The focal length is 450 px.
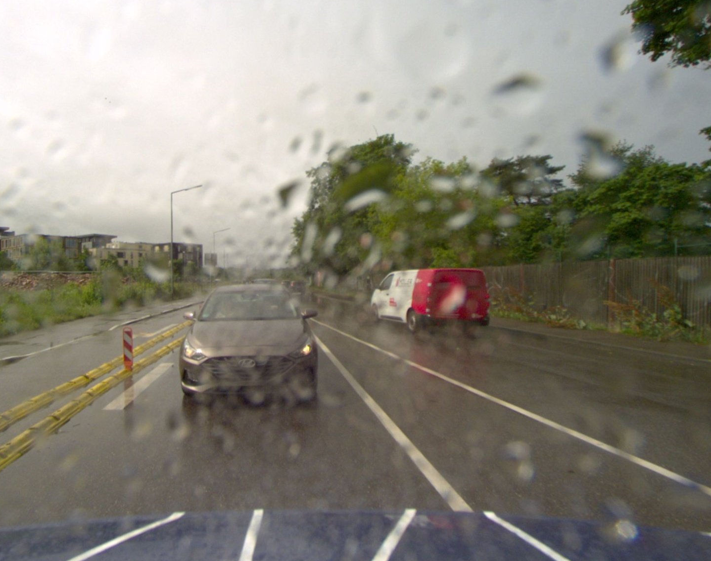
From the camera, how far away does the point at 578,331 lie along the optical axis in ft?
49.5

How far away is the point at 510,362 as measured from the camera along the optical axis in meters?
12.2

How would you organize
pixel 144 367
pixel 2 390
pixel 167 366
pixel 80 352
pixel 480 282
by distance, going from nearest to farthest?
pixel 2 390 < pixel 144 367 < pixel 167 366 < pixel 80 352 < pixel 480 282

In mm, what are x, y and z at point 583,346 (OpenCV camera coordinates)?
(5282, 1611, 12442)

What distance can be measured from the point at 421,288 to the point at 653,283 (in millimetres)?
5392

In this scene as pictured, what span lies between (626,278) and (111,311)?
19348 mm

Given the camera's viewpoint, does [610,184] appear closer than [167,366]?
No

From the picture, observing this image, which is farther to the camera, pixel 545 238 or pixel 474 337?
pixel 545 238

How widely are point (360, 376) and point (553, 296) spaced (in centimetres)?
1161

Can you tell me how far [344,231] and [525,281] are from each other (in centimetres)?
1847

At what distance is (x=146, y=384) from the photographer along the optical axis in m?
6.64

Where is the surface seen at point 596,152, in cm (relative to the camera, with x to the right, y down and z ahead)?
(3142, -1741, 7057)

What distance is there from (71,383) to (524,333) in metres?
12.5

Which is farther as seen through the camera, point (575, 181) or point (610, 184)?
point (575, 181)

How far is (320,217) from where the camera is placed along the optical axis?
40.1m

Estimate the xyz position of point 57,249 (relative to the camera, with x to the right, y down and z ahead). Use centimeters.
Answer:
(-4991, -524, 6629)

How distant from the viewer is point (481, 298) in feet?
39.3

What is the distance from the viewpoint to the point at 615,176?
66313 millimetres

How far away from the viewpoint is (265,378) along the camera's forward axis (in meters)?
5.22

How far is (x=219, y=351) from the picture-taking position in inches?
201

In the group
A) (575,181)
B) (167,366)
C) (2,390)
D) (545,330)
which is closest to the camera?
(2,390)

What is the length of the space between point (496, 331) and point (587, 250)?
2027 inches

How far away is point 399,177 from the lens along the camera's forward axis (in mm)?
28866
